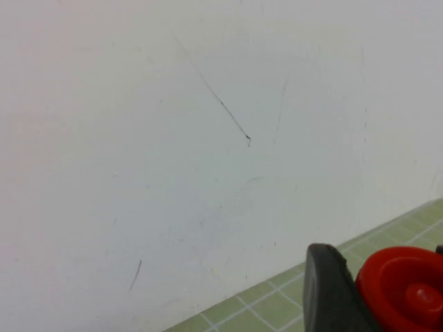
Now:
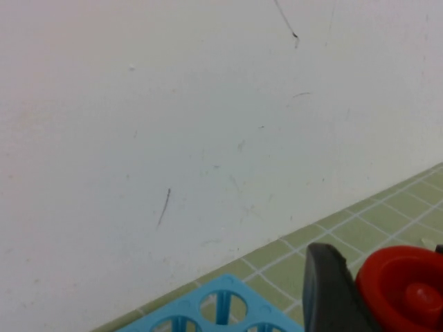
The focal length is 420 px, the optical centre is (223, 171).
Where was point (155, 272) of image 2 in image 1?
[125, 328]
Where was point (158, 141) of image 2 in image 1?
[133, 224]
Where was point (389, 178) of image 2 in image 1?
[335, 238]
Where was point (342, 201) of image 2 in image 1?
[292, 260]
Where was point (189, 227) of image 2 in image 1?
[155, 290]
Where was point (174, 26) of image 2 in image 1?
[148, 140]
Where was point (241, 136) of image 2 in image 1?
[202, 215]
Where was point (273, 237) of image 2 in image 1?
[229, 294]
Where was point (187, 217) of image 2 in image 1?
[154, 282]
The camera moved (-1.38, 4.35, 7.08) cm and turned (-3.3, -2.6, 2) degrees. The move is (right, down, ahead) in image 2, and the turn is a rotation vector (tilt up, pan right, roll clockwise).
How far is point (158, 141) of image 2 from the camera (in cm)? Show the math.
Match in image 1: (133, 224)
Lens distortion: small
With the camera's turn undone = (133, 224) rotated by (3.3, 2.6, -2) degrees = (155, 202)
Disparity in y = 202 − 141 = 61 px
Pixels from centre = 202 − 171 = 31 px
Depth = (focal length × move down − pixels from centre × move ahead) ÷ disparity = (420 × 4.35 − 31 × 7.08) ÷ 61 = (1827 − 219.48) ÷ 61 = 1607.52 ÷ 61 = 26.4 cm
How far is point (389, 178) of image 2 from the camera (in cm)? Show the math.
Match in image 1: (335, 238)
Lens distortion: small
With the camera's turn undone = (335, 238) rotated by (3.3, 2.6, -2) degrees = (357, 210)
Disparity in x = 357 − 389 = -32 px
Pixels from centre = 357 − 223 = 134 px
Depth = (focal length × move right − pixels from centre × move ahead) ÷ disparity = (420 × (-1.38) − 134 × 7.08) ÷ (-32) = (-579.6 − 948.72) ÷ (-32) = -1528.32 ÷ (-32) = 47.8 cm
